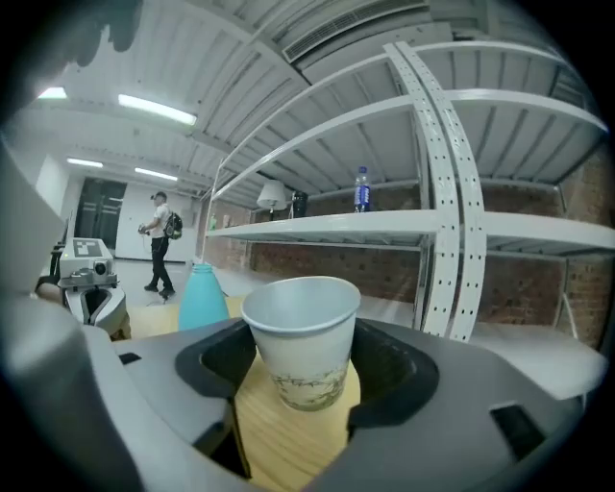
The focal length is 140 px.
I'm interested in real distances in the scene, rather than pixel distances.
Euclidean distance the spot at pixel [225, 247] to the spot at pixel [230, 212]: 68.6 cm.
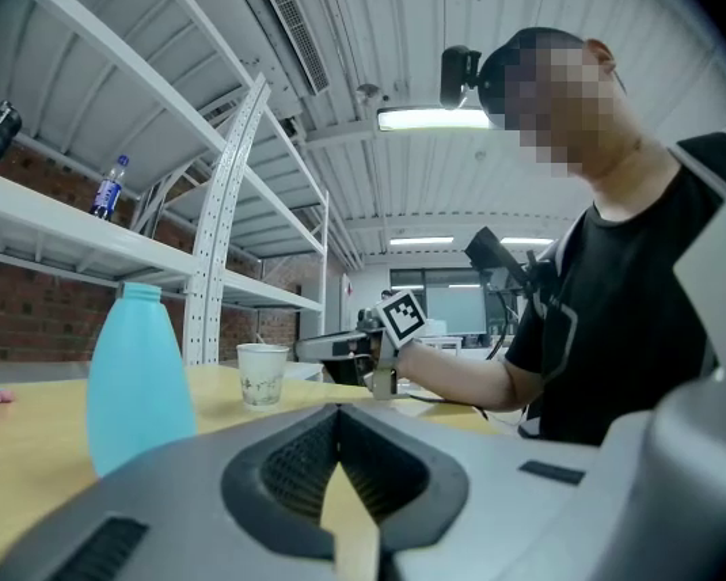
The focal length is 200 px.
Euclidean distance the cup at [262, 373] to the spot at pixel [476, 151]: 292.8 cm.
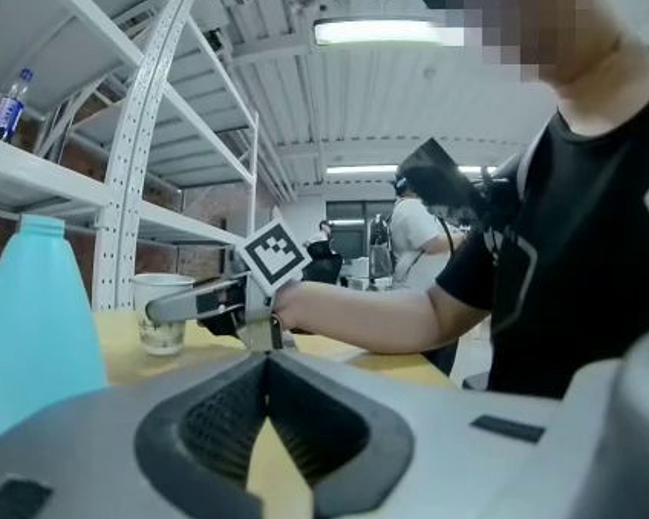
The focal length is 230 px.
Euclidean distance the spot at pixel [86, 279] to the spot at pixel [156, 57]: 104.3 cm.
